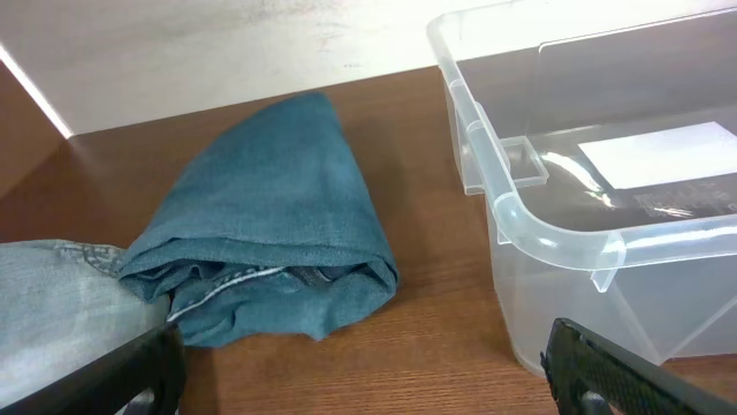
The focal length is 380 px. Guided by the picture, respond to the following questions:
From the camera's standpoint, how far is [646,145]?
0.343 m

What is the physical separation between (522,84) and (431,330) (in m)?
0.244

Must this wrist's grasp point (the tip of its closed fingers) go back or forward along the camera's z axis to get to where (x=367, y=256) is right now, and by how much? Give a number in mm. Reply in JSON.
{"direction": "forward", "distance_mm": 144}

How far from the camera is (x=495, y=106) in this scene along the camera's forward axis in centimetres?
36.3

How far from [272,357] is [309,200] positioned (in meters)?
0.114

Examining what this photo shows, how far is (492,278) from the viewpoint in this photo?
27.2 cm

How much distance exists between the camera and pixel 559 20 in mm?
317

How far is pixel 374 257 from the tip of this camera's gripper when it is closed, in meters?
0.145

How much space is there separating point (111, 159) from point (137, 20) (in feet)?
0.680

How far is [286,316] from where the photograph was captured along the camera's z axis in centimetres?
26.1

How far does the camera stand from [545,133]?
38.5cm

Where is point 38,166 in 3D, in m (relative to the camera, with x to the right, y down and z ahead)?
(-0.530, -0.067, 0.589)

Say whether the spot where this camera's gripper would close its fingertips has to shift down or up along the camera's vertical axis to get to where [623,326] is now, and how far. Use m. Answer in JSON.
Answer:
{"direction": "down", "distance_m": 0.022}

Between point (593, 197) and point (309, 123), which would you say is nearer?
point (593, 197)

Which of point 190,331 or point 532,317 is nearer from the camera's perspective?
point 532,317

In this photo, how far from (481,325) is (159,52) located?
0.599 meters

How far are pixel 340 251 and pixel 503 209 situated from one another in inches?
4.80

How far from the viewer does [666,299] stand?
0.156 meters

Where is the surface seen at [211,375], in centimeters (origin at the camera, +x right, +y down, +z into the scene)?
(-11.2, 11.6, 25.9)

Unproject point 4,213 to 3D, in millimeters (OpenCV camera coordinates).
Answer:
(-492, 7, 496)

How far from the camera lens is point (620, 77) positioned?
0.347m

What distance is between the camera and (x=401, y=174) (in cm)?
38.7

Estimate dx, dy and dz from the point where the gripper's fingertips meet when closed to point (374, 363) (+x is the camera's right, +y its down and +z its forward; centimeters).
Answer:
(0.3, 6.7, 14.8)

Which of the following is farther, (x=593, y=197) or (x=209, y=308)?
(x=593, y=197)

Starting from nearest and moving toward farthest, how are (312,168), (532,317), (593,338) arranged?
(593,338)
(532,317)
(312,168)

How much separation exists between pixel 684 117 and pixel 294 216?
38.5cm

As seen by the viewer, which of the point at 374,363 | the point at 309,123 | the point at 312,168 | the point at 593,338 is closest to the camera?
the point at 593,338
